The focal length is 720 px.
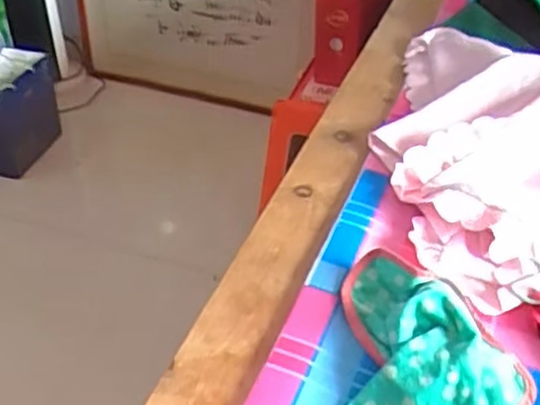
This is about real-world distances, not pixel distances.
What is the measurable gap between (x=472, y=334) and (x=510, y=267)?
16.9 cm

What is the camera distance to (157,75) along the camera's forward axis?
91.31 inches

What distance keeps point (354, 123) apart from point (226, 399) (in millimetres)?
524

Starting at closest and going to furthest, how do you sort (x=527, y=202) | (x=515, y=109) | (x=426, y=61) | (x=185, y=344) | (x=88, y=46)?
(x=185, y=344) < (x=527, y=202) < (x=515, y=109) < (x=426, y=61) < (x=88, y=46)

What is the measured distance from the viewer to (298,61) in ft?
7.013

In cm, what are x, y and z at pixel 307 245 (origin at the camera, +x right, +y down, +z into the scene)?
(4.4, 4.9, 83.3)

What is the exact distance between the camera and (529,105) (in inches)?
39.47

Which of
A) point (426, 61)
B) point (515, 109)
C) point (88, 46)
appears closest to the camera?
point (515, 109)

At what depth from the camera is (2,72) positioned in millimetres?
1996

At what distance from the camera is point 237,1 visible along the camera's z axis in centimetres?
205.7

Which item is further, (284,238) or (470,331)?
(284,238)

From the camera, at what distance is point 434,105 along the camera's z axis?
3.327 ft

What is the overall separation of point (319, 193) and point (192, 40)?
1.382 m

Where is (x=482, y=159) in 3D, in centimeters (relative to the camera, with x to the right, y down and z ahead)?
(28.2, -5.8, 94.4)

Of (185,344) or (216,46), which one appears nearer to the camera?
(185,344)

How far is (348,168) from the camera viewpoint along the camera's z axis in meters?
0.946

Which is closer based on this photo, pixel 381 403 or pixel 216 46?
pixel 381 403

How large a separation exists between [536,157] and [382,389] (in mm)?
444

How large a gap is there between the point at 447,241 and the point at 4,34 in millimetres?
1701

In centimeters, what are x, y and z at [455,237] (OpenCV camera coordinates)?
(22.2, 4.2, 84.9)

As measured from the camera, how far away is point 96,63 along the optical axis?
7.921 feet

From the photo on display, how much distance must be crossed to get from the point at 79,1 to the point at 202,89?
0.453 metres

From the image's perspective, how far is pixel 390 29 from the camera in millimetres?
1319
